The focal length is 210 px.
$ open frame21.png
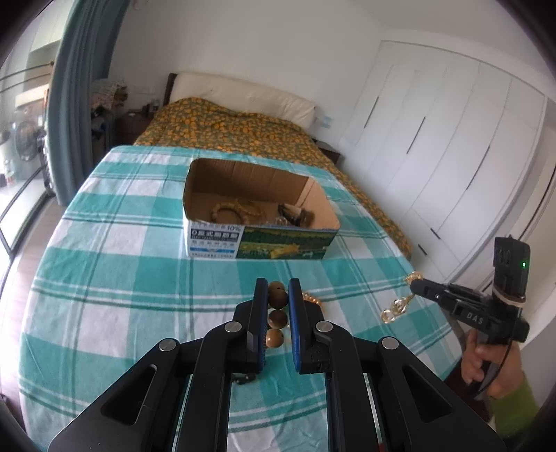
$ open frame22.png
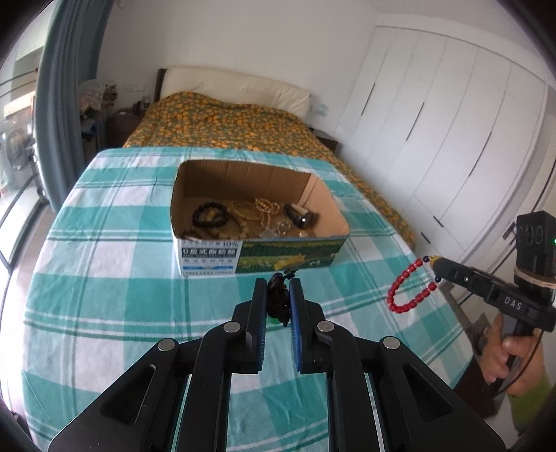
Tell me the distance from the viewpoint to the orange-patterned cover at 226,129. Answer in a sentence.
By my estimate, the orange-patterned cover at 226,129 is 1.64 metres from the camera.

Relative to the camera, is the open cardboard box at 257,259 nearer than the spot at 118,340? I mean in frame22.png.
no

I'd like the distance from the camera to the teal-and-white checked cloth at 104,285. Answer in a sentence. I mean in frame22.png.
The depth of the teal-and-white checked cloth at 104,285 is 0.23 metres.

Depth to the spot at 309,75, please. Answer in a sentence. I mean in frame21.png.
The spot at 309,75 is at a depth of 2.07 metres.

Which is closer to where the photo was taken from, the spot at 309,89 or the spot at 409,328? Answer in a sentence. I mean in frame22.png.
The spot at 309,89 and the spot at 409,328 differ in depth, and the closer of them is the spot at 409,328.

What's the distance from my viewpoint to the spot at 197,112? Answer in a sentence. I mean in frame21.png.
The camera is separated from the spot at 197,112 by 1.68 metres.

